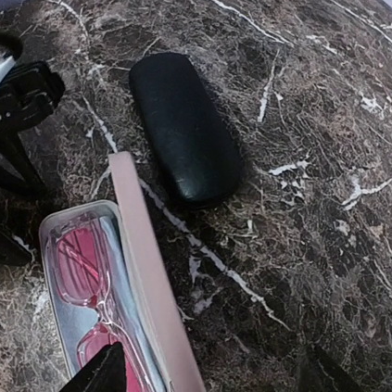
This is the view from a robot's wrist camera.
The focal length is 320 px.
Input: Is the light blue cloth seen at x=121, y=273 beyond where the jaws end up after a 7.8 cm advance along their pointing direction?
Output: Yep
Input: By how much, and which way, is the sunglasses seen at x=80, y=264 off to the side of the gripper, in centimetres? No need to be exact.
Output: Left: 9 cm
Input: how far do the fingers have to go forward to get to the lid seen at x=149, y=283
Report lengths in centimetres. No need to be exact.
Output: 5 cm
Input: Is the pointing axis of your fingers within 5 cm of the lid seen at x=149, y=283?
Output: Yep
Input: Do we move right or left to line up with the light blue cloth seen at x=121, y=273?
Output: Left
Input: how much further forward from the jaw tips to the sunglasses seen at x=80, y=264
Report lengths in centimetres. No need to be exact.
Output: 11 cm
